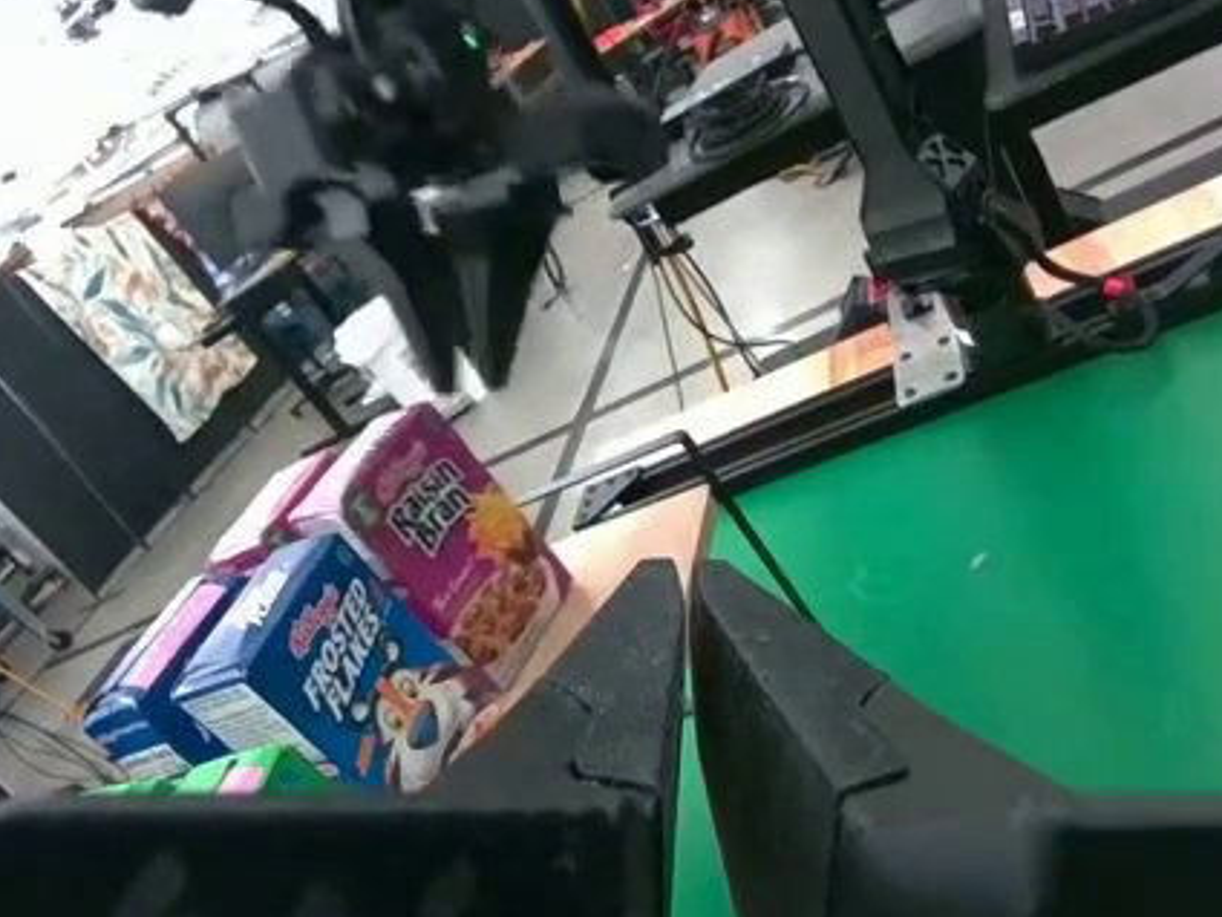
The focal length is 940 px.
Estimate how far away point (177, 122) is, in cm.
514.7
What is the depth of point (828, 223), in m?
3.33
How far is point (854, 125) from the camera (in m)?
0.58
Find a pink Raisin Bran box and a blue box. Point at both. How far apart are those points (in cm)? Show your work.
Pink Raisin Bran box: at (407, 497), depth ~ 41.1 cm
Blue box: at (324, 676), depth ~ 33.0 cm
Difference in the image plane ~ 5.9 cm
Depth difference = 41.1 - 33.0 = 8.1 cm
Straight-line distance = sqrt(difference in the image plane**2 + depth difference**2) = sqrt(5.9**2 + 8.1**2) = 10.0 cm
